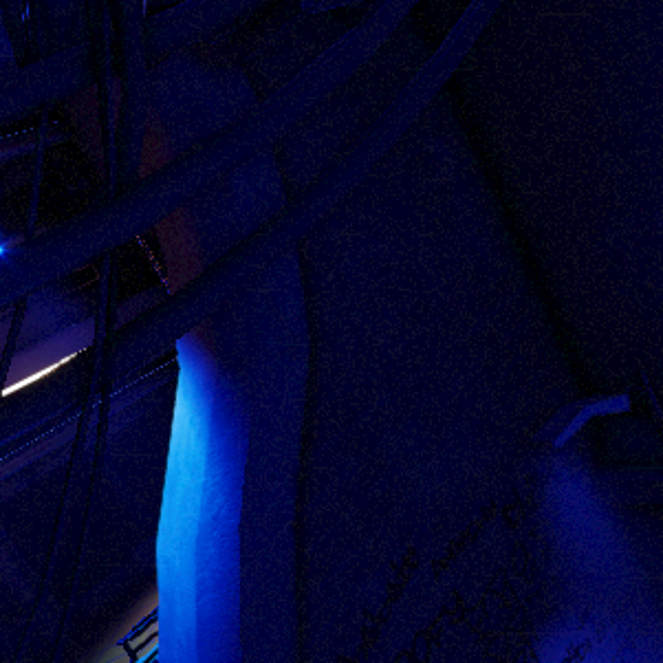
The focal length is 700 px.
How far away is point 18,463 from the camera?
12.7 metres

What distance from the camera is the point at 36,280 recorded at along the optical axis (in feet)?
9.58

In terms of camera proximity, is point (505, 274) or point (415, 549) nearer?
point (415, 549)

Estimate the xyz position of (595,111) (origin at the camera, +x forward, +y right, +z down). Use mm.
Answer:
(7737, 3077, -2558)

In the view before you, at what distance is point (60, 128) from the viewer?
45.2 ft

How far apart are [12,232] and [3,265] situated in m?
12.1

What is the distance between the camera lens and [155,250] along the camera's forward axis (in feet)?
45.9

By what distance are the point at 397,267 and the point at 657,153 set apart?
128 inches

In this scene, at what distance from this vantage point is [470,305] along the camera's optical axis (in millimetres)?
8817

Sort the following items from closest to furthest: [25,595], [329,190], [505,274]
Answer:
[329,190], [505,274], [25,595]

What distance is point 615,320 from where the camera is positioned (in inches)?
350

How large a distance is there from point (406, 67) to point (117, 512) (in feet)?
32.7

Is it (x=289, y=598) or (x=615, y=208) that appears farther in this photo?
(x=615, y=208)

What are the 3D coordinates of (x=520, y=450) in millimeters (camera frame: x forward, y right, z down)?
(8976, 2528, 1569)

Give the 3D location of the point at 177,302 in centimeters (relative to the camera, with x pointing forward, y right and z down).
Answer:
(341, -66, -13)

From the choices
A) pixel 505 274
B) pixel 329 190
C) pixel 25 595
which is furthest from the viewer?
pixel 25 595

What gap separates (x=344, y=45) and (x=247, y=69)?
3961mm

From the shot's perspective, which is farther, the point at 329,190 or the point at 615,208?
the point at 615,208

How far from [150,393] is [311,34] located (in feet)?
28.4

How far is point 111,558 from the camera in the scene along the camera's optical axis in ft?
46.4

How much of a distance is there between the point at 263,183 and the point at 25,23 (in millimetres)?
3292

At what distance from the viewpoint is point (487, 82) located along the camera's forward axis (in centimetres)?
866

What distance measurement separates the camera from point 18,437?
3.02 meters
